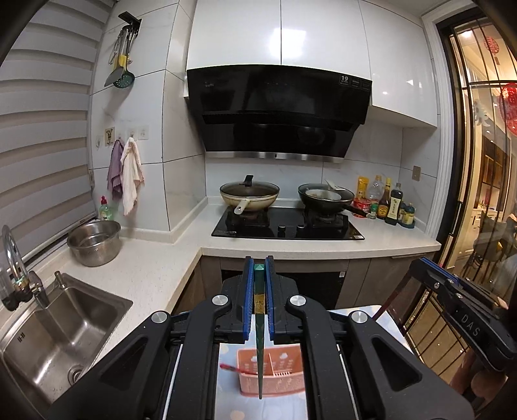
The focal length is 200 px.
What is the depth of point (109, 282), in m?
0.513
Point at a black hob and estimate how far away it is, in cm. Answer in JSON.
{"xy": [287, 226], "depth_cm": 102.5}
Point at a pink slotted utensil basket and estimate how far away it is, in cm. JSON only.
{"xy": [284, 378], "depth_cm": 24.9}
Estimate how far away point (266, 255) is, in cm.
81.0
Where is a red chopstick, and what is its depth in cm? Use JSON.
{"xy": [234, 368], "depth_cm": 23.6}
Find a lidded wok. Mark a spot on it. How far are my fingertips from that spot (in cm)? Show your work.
Where the fingertips would meet: pixel (258, 261), depth ~ 13.1 cm
Lidded wok: pixel (249, 194), depth ~ 99.0 cm
Ahead = object depth - fingertip depth = 99.0 - 13.1 = 85.9 cm
Right of the fingertips ~ -4.7 cm
Down from the fingertips ~ -11.3 cm
Total distance = sqrt(ahead**2 + right**2 + down**2) = sqrt(85.9**2 + (-4.7)**2 + (-11.3)**2) = 86.8 cm
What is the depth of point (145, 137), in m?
0.679
